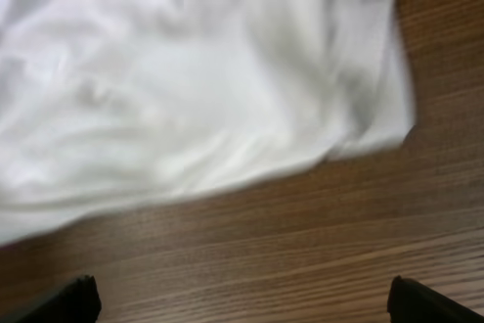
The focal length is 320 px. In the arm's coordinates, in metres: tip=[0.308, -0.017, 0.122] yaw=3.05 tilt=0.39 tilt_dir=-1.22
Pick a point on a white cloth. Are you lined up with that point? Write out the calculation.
White cloth: at (119, 104)
Spot straight below the gripper: (276, 209)
Offset right in the picture ≈ -0.120 m
Offset up in the picture ≈ 0.076 m
Picture right, in the arm's axes = (cos(yaw), sin(yaw)) = (cos(3.05), sin(3.05)) = (-0.996, 0.091)
Picture up, in the arm's axes = (-sin(yaw), cos(yaw)) = (-0.091, -0.996)
Move = offset right × picture right + offset up × picture up = -0.120 × (-0.996, 0.091) + 0.076 × (-0.091, -0.996) = (0.113, -0.087) m
New position = tip + move = (0.308, -0.017) + (0.113, -0.087) = (0.421, -0.104) m
Length of the move = √(0.113² + (-0.087)²) = 0.143 m
Lined up (within 0.02 m)? 0.143 ≥ 0.02, so no
